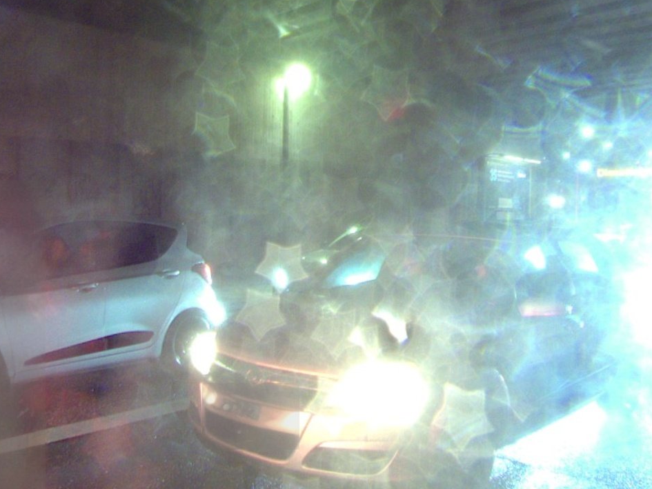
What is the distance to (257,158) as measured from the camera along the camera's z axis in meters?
15.9

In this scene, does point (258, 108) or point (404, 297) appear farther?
point (258, 108)

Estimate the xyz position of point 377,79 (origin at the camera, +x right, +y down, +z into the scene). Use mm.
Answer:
(1488, -4740, 20828)

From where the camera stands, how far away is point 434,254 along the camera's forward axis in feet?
18.4

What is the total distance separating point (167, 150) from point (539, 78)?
12176 mm

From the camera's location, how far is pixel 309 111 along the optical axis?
1731 centimetres

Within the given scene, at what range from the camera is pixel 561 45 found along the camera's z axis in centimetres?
1681

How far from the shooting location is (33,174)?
11345 mm

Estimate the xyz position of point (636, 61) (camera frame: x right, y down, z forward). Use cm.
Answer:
(771, -450, 1884)

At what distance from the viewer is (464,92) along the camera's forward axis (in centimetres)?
2356

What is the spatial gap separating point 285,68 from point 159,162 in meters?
4.61

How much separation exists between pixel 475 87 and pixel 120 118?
512 inches

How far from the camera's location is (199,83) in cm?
1436

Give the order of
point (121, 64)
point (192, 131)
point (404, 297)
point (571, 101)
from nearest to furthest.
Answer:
point (404, 297), point (121, 64), point (192, 131), point (571, 101)

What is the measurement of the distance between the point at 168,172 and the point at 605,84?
15.0 metres

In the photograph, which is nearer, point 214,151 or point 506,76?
point 214,151

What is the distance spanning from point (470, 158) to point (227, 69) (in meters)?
11.4

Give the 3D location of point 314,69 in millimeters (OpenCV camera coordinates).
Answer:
(-332, -4797, 19582)

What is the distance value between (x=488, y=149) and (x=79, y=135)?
16.5 meters

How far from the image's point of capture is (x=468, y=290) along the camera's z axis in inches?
210

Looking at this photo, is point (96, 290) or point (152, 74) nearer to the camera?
point (96, 290)

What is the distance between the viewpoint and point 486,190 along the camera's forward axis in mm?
24899

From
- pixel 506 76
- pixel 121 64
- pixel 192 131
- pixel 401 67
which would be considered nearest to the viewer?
pixel 121 64
